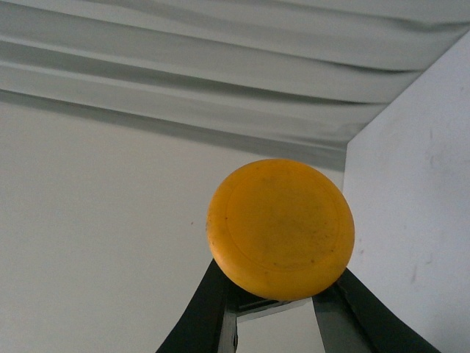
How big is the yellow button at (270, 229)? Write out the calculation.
Actual span ≈ 3.7 cm
Opposite edges: (206, 229), (353, 229)
Span in the image = 353 - 206 = 147 px
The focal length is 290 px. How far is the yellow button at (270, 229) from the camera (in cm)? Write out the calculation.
Distance = focal length × actual span / span in the image = 290 × 3.7 / 147 = 7.3 cm
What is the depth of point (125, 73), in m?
0.621
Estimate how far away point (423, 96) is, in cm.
53.0
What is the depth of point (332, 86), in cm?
58.2
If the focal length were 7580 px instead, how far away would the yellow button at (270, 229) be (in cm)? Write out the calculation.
Distance = focal length × actual span / span in the image = 7580 × 3.7 / 147 = 190.8 cm
